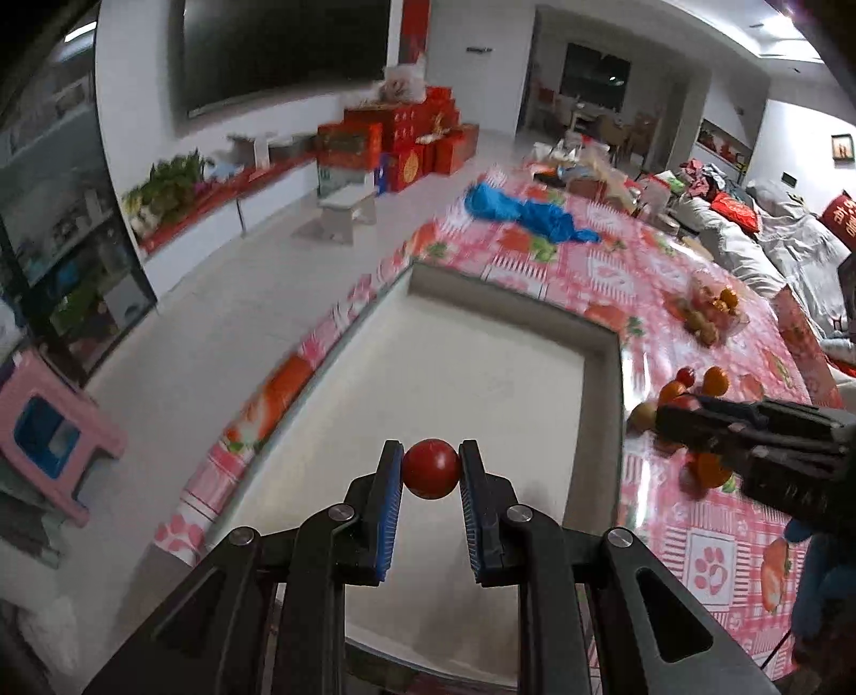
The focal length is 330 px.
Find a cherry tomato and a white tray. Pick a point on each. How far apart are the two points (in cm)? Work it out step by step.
Cherry tomato: at (432, 464), depth ~ 11.0 cm
White tray: at (456, 358), depth ~ 27.6 cm
Difference in the image plane ~ 4.5 cm
Depth difference = 27.6 - 11.0 = 16.6 cm
Total distance = sqrt(difference in the image plane**2 + depth difference**2) = sqrt(4.5**2 + 16.6**2) = 17.2 cm
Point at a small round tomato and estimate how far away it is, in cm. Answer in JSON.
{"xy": [685, 375], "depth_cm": 27.2}
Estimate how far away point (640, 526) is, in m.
0.19
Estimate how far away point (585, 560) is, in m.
0.07
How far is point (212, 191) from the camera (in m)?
1.15
